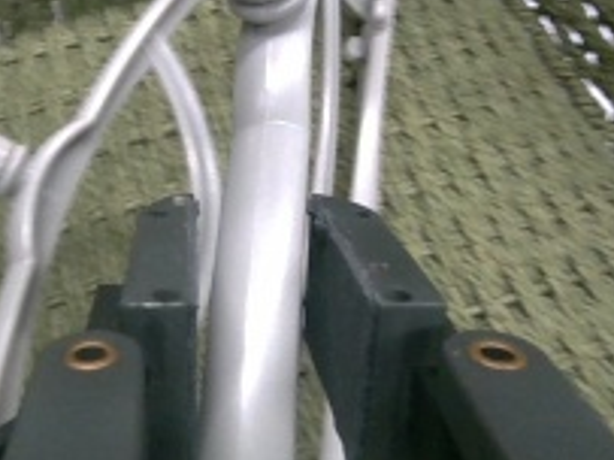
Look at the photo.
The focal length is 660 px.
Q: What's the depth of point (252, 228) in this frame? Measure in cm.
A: 9.2 cm.
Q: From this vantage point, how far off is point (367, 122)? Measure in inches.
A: 9.1 in.
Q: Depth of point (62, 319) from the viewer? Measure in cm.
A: 20.4 cm.
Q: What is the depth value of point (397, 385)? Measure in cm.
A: 8.0 cm.
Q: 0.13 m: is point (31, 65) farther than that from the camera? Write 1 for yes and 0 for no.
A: 1
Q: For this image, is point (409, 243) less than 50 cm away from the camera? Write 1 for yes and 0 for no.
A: 1
